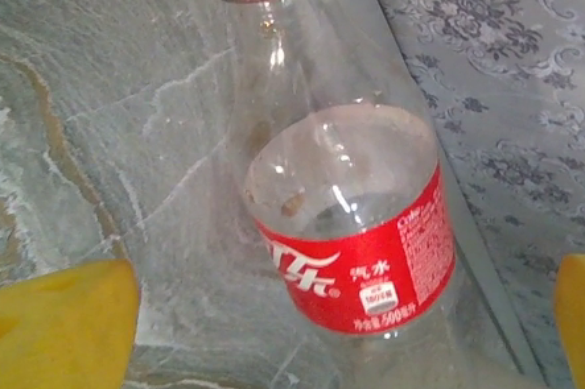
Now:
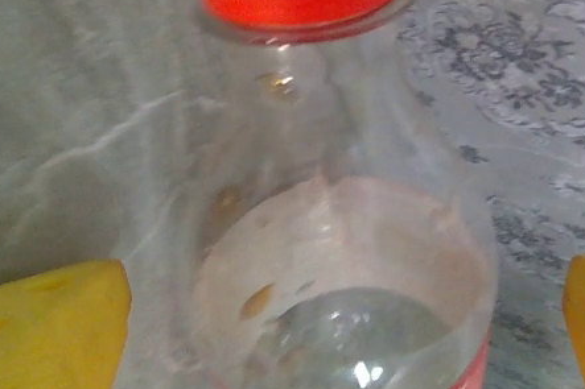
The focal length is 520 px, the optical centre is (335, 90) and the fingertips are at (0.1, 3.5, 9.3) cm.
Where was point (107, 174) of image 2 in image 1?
[194, 98]
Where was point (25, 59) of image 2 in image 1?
[146, 28]
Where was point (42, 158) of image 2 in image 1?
[159, 85]
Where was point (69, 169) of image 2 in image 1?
[173, 92]
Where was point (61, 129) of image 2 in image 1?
[167, 68]
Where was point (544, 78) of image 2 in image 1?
[508, 31]
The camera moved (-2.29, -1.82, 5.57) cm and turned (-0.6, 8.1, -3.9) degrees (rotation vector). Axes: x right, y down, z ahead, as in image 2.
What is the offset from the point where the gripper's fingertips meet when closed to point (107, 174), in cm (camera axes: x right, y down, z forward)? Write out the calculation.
Same point in image 1: (194, 98)
Lens distortion: small
Without the rotation = (194, 98) rotated by (0.6, -8.1, 3.9) degrees = (111, 80)
Shift in y = 80 - 174 = -94 px
Pixels from centre = 80 - 90 = -10 px
Depth = (focal length * move down - pixels from centre * move ahead) / shift = (520 * (-1.82) - (-10) * 5.57) / (-94) = (-946.4 - (-55.7)) / (-94) = -890.7 / (-94) = 9.5 cm
Right of the camera = (x - centre x) * depth / focal length = (107 - 335) * 9.5 / 520 = -4.2 cm
Down from the camera = (y - centre y) * depth / focal length = (174 - 90) * 9.5 / 520 = 1.5 cm
From the fingertips = (right, down, depth) - fingertips = (-4.2, 1.5, 9.5) - (0.1, 3.5, 9.3) = (-4.3, -2.0, 0.2) cm
If I closed now, would that point be between the fingertips? maybe
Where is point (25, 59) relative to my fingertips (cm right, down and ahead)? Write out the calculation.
Same point in image 1: (146, 28)
Lens distortion: small
Without the rotation = (146, 28) rotated by (0.6, -8.1, 3.9) degrees = (63, 2)
Shift in y = 2 - 59 = -57 px
Pixels from centre = 2 - 90 = -88 px
Depth = (focal length * move down - pixels from centre * move ahead) / shift = (520 * (-1.82) - (-88) * 5.57) / (-57) = (-946.4 - (-490.16)) / (-57) = -456.24 / (-57) = 8.0 cm
Right of the camera = (x - centre x) * depth / focal length = (25 - 335) * 8.0 / 520 = -4.8 cm
Down from the camera = (y - centre y) * depth / focal length = (59 - 90) * 8.0 / 520 = -0.5 cm
From the fingertips = (right, down, depth) - fingertips = (-4.8, -0.5, 8.0) - (0.1, 3.5, 9.3) = (-4.9, -4.0, -1.3) cm
If I closed now, would that point be between the fingertips? no
